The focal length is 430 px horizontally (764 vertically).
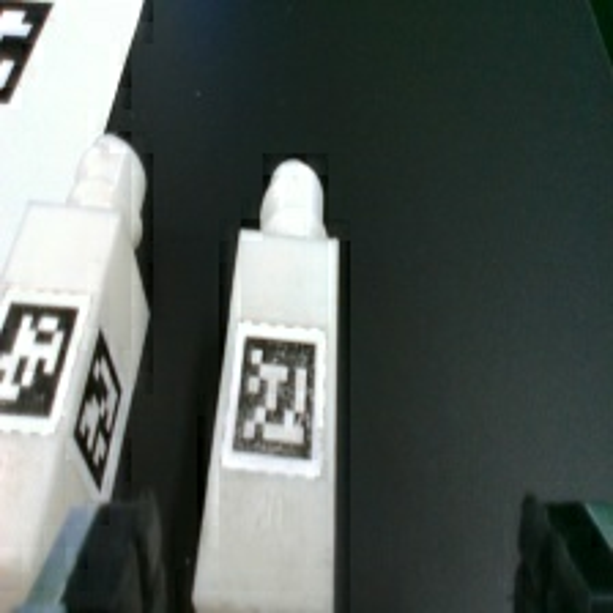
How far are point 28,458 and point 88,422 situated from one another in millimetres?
16

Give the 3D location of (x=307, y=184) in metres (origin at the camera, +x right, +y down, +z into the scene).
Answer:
(-0.001, -0.023, 0.152)

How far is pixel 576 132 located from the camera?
202mm

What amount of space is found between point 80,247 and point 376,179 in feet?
0.376

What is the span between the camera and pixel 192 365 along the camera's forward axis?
150 millimetres

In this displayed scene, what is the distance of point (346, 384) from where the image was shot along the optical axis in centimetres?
14.9

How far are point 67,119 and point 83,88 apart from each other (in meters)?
0.013

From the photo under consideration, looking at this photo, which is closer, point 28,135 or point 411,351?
point 411,351

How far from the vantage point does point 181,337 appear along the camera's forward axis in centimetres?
15.4

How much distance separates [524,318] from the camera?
0.162 m

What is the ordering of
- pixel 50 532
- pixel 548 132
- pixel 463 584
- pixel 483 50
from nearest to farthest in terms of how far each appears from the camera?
pixel 50 532 → pixel 463 584 → pixel 548 132 → pixel 483 50

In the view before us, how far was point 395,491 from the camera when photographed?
136 mm

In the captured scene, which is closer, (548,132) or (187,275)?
(187,275)

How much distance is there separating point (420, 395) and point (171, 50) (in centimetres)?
15.4

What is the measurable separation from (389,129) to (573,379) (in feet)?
0.308

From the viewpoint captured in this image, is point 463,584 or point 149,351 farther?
point 149,351

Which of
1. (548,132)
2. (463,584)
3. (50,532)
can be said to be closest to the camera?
(50,532)

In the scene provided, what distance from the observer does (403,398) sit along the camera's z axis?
0.485 feet

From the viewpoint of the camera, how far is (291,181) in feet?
0.495

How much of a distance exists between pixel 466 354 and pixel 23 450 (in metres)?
0.136

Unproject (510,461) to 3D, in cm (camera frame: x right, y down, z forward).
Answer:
(6.5, 2.9, 14.1)

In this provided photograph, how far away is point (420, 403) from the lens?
147 mm

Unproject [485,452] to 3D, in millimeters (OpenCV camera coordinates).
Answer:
(57, 28, 141)
